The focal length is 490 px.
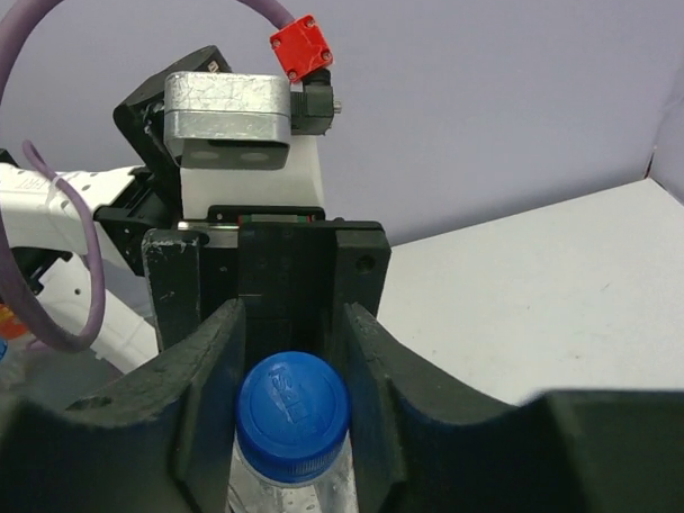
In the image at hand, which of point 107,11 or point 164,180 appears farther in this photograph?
point 107,11

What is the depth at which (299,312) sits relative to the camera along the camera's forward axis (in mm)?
218

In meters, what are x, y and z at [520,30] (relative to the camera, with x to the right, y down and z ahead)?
(0.238, -0.304, 0.671)

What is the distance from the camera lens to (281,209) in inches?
8.05

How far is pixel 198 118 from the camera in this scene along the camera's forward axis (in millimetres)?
154

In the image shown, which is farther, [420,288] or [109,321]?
[420,288]

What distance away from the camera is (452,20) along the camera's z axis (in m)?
0.642

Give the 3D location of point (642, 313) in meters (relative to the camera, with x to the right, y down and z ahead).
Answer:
(0.407, 0.077, 0.694)

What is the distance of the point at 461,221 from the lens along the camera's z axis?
0.879m

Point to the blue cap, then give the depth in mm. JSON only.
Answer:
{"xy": [293, 416], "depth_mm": 115}

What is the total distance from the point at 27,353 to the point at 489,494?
96.5 centimetres

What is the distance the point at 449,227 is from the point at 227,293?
2.361 feet

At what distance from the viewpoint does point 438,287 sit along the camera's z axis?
787 millimetres

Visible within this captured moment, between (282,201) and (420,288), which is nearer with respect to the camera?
(282,201)

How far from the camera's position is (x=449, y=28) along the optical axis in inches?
25.55

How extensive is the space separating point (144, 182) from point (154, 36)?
33.0 centimetres

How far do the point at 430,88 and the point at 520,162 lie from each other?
0.221 metres

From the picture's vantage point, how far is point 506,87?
2.374 feet
